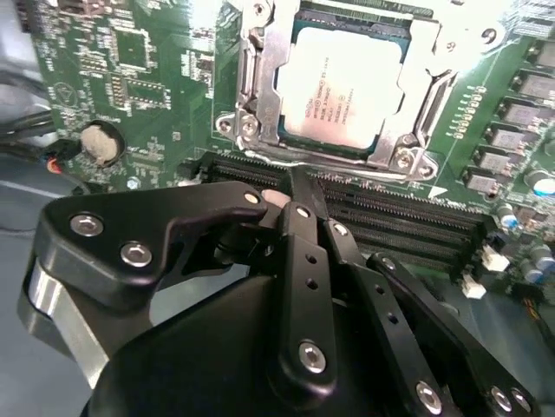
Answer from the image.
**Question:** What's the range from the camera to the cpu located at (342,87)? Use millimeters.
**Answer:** 134

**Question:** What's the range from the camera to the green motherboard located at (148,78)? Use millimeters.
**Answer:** 158

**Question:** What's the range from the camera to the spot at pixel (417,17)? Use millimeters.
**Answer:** 119

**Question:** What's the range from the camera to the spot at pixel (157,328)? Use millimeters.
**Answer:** 66

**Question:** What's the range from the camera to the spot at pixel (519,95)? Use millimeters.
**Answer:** 129

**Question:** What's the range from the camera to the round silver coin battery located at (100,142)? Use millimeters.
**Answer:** 177

